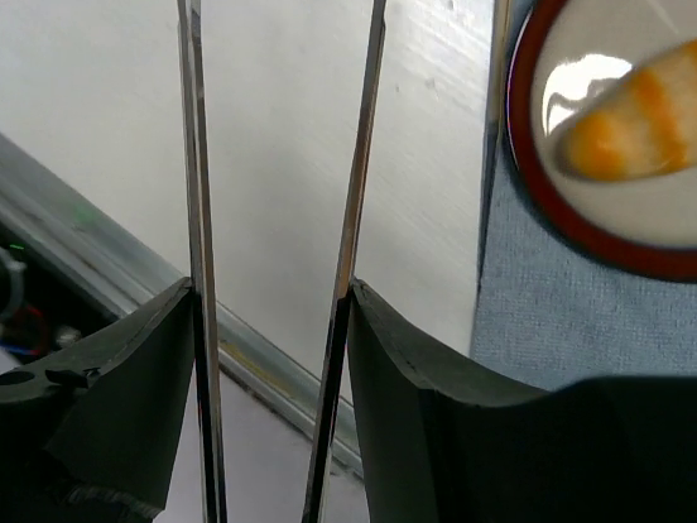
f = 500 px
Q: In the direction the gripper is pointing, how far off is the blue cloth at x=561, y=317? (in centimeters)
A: 6.9 cm
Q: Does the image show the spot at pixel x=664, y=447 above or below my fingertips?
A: below
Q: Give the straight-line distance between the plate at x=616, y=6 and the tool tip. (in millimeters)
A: 243 mm
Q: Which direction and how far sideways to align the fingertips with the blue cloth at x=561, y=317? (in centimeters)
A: right 16.8 cm
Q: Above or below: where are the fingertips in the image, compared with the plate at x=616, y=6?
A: below
